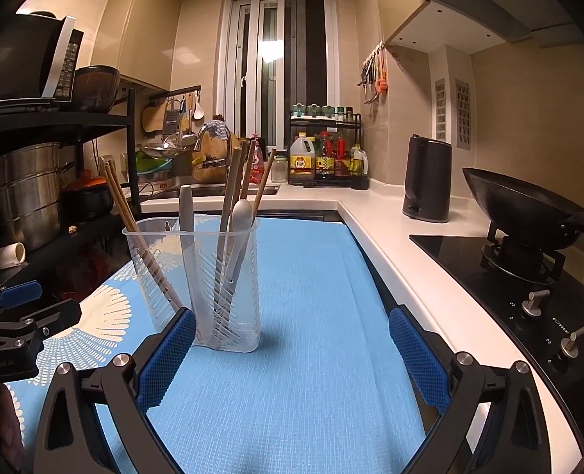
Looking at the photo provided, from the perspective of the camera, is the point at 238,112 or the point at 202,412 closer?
the point at 202,412

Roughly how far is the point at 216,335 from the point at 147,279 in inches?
4.10

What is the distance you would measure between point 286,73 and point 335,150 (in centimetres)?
64.5

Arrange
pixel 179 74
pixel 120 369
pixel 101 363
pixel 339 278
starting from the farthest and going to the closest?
pixel 179 74, pixel 339 278, pixel 101 363, pixel 120 369

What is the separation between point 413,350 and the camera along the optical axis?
3.27 inches

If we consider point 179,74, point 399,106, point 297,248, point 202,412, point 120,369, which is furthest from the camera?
point 179,74

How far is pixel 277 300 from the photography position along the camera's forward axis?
36.6 centimetres

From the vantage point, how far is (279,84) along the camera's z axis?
131.3 centimetres

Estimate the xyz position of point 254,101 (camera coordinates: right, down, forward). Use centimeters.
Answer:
(-23.8, -87.6, 136.4)

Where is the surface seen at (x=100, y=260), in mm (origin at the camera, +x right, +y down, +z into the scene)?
(-741, 85, 711)

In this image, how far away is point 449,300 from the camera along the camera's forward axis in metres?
0.261

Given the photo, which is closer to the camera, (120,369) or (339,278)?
(120,369)

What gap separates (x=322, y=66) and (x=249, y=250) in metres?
1.521

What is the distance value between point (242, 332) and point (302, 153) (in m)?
1.096

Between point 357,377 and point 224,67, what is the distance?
1728 mm

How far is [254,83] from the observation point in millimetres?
1322

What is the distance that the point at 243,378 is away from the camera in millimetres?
223

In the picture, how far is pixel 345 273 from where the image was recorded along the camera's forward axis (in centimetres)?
44.4

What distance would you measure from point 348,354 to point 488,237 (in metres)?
0.474

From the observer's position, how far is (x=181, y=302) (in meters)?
0.249

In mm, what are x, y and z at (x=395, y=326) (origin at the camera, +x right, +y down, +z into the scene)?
(51, 44, 105)

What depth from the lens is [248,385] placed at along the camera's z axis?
0.705ft

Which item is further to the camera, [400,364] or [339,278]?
[339,278]
